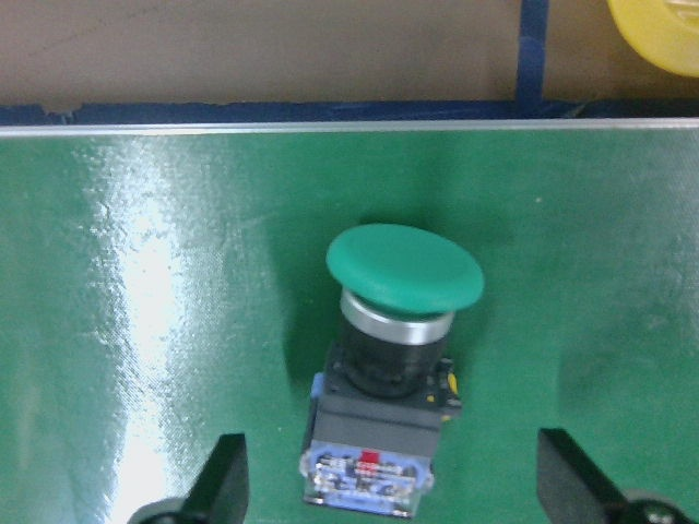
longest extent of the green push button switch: 42 mm.
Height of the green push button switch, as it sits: 20 mm.
